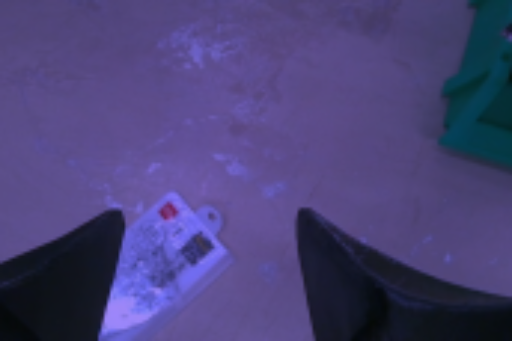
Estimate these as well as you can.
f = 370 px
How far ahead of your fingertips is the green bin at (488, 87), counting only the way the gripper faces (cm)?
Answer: approx. 12.1 centimeters
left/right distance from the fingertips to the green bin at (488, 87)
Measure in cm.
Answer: 18.8 centimeters right
